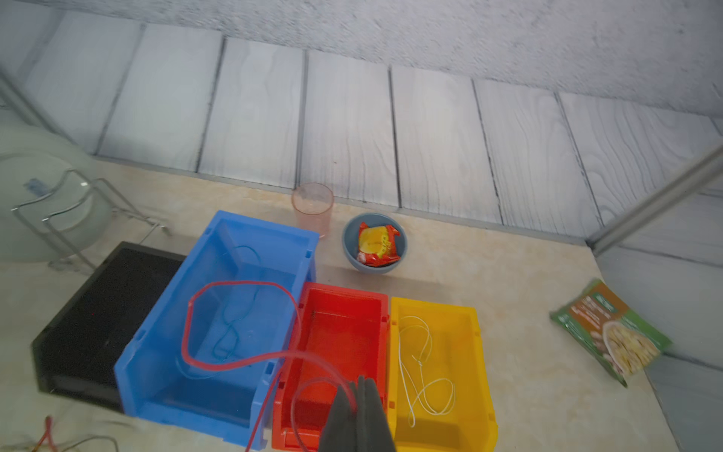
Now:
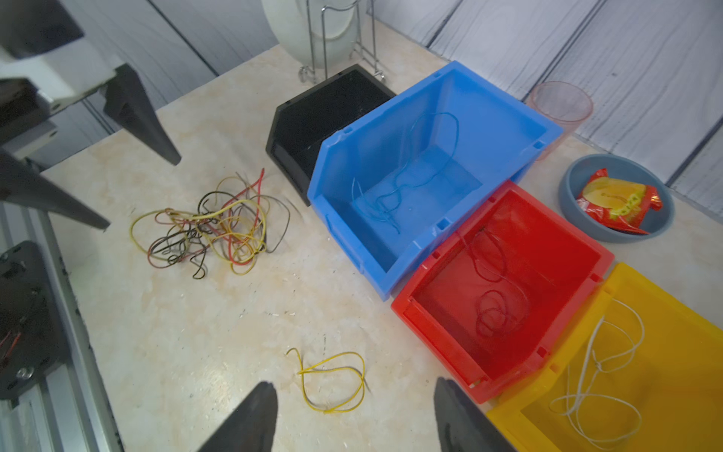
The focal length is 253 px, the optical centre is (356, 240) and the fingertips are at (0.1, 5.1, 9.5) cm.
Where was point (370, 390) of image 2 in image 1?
out of view
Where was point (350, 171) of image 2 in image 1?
[167, 357]
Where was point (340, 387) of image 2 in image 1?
out of view
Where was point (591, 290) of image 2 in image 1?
[386, 329]
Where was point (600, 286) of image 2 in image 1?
[389, 322]
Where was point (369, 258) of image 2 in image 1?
[230, 427]
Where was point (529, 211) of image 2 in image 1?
[328, 296]
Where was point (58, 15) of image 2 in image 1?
out of view
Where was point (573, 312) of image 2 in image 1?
[383, 355]
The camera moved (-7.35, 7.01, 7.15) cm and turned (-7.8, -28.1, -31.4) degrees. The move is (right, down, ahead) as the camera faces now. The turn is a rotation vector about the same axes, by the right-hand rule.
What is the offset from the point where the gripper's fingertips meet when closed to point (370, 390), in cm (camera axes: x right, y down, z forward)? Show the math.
Match in image 1: out of view, so can't triangulate
Depth by eye ~ 27.1 cm
Right of the camera ~ 1.5 cm
Down from the camera ~ 14.9 cm
From the fingertips = (right, down, depth) - fingertips = (1.5, 14.9, 27.1) - (0.1, 5.1, 9.5) = (1.4, 9.8, 17.6) cm
Between the fingers? no
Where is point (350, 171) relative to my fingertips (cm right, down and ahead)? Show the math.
Match in image 1: (167, 357)
Lens distortion: small, but non-square pixels can throw off triangulation
Depth by eye ~ 31.6 cm
Right of the camera ~ -0.8 cm
Down from the camera ~ -8.0 cm
From the fingertips = (right, down, depth) - fingertips = (-0.8, -8.0, 31.6) - (0.1, 5.1, 9.5) = (-0.9, -13.1, 22.1) cm
Between the fingers? no
